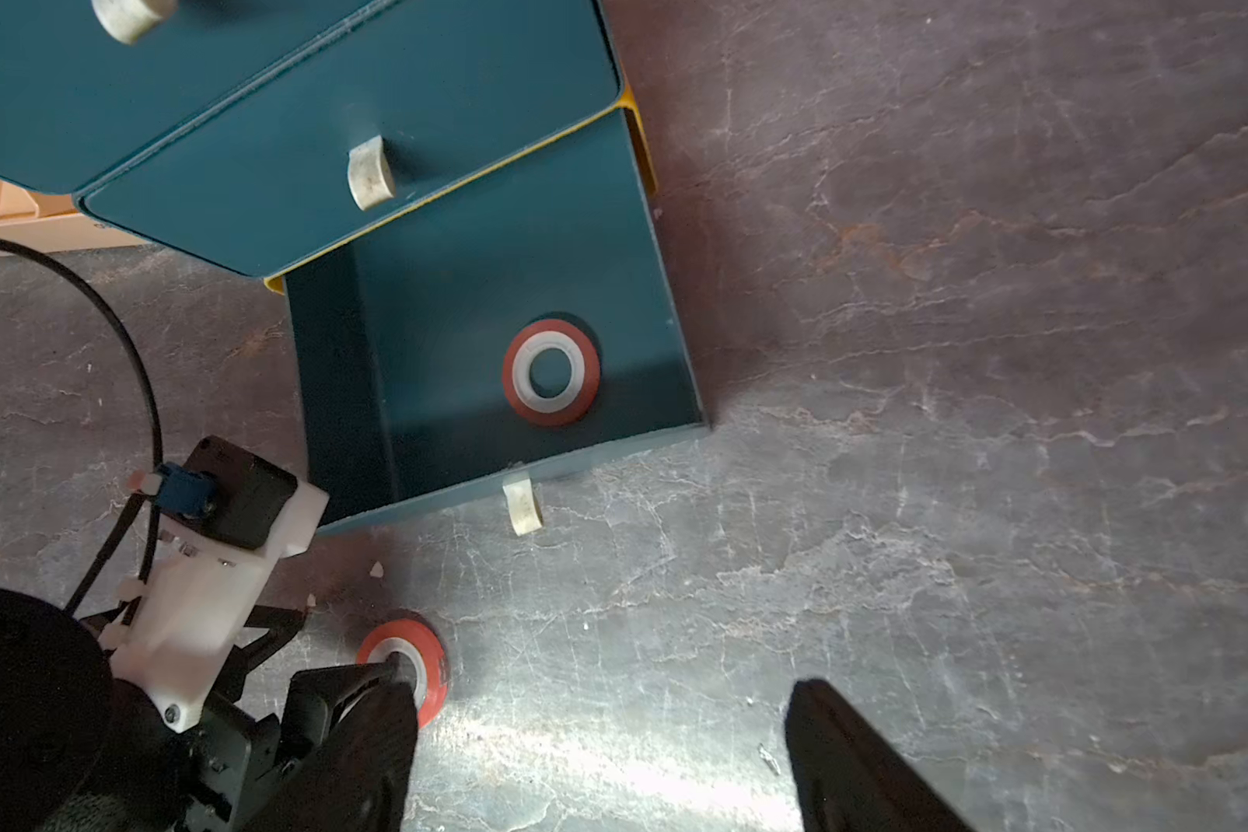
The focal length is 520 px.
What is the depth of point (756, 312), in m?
0.257
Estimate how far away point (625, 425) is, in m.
0.265
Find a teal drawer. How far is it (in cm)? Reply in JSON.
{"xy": [480, 64], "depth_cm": 17.3}
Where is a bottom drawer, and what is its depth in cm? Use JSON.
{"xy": [413, 307], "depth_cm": 30.7}
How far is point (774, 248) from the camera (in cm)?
25.8
